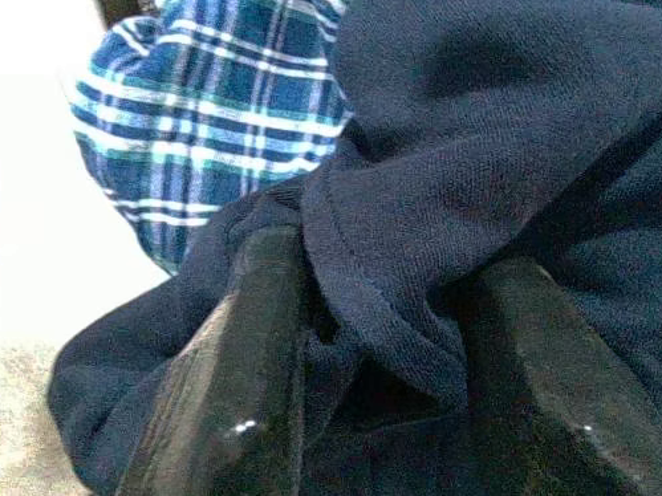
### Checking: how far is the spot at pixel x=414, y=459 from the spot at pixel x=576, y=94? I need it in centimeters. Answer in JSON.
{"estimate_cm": 7.4}

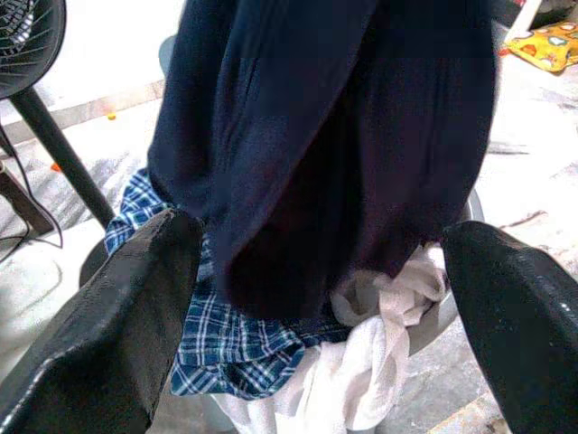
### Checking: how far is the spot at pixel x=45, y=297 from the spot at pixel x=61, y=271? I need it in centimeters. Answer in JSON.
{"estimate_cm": 7.4}

